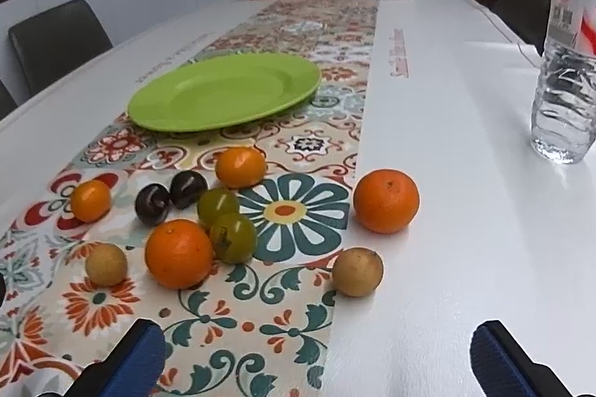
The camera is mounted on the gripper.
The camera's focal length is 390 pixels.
Which way do you tap the orange fruit @ (387, 199), right or left in this view, to close the gap between it and the bottle @ (582, 47)? Return JSON.
=> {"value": "right"}
If a text caption were centered exactly between the orange fruit @ (387, 199) and the bottle @ (582, 47), on which side of the caption would the bottle @ (582, 47) be: left or right? Return JSON.
=> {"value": "right"}
